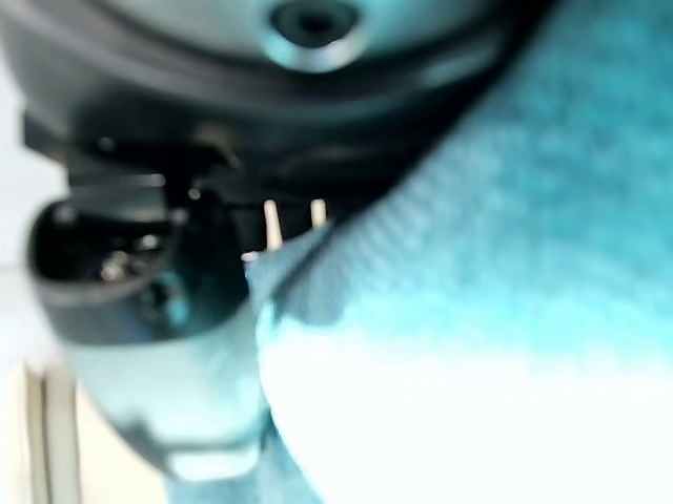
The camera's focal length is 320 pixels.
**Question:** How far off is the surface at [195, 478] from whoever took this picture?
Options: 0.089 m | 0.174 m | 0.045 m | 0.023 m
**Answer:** 0.089 m

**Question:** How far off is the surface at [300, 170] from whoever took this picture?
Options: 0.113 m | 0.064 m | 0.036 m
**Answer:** 0.064 m

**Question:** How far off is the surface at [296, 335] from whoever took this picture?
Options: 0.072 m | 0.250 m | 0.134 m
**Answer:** 0.072 m

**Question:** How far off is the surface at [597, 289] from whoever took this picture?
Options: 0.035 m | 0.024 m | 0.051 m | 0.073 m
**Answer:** 0.051 m

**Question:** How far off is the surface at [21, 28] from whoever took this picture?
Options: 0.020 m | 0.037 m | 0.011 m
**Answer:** 0.037 m

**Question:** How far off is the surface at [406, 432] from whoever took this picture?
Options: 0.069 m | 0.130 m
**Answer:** 0.069 m

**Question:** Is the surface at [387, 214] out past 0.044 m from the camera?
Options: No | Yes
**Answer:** Yes

